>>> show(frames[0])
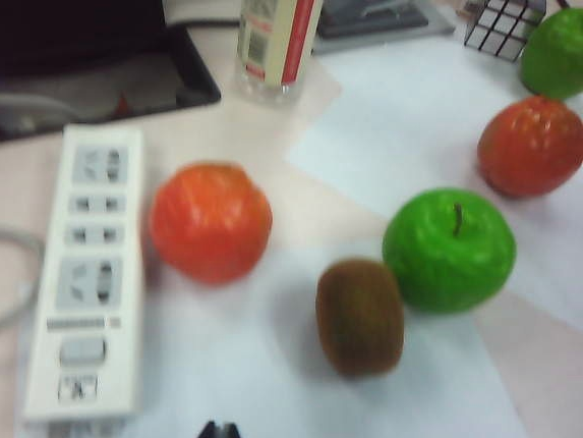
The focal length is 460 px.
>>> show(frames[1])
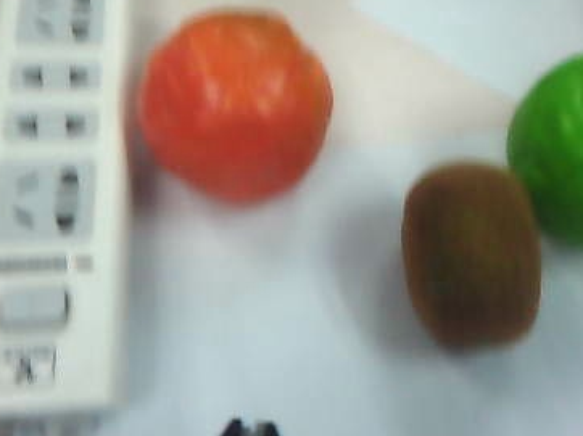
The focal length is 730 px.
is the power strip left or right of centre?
Left
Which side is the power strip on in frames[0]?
Left
